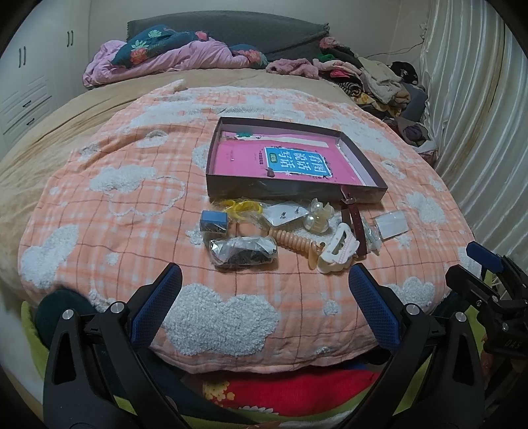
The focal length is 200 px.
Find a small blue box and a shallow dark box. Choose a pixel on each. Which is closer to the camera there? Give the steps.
Small blue box: at (211, 221), depth ≈ 21.9 cm
Shallow dark box: at (224, 186), depth ≈ 27.4 cm
Comparison: 21.9 < 27.4
Closer: small blue box
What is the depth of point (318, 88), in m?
1.05
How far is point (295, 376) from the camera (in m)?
0.26
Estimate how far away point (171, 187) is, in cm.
28.8
